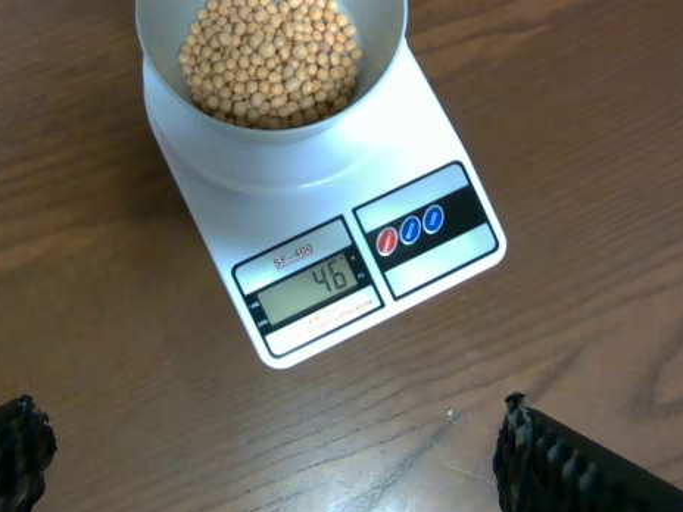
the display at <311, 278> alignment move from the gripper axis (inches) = 0.7 to the right, 1.9 down
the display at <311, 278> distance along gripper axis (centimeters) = 15.8
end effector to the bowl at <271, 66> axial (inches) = 7.4
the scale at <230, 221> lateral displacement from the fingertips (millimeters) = 26 to the left
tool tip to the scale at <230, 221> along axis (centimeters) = 17.0
